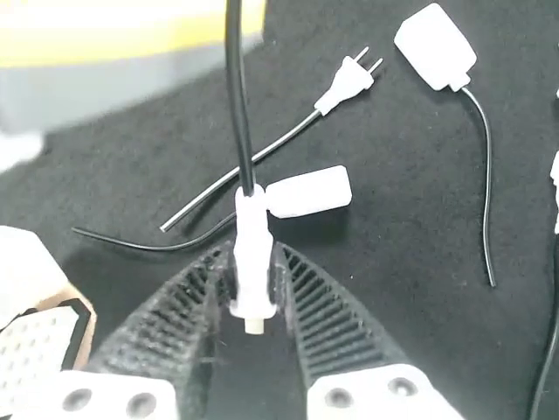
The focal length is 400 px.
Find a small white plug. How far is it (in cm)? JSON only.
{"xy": [352, 79], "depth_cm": 26.4}
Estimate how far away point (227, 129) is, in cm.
26.8
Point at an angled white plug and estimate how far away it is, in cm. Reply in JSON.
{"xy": [430, 39], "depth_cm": 25.9}
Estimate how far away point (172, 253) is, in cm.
25.3
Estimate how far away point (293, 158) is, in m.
0.263
